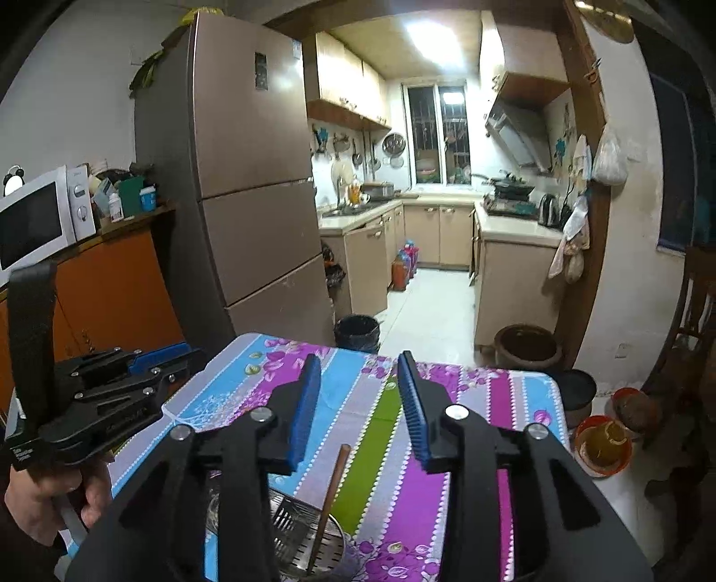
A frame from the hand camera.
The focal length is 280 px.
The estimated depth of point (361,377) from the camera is 0.53 m.
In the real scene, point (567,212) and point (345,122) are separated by 2.10 m, point to point.
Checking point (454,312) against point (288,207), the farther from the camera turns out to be point (454,312).
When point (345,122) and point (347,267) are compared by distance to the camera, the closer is point (347,267).
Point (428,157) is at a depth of 2.97 m.
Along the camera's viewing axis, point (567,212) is 1.17 m out.
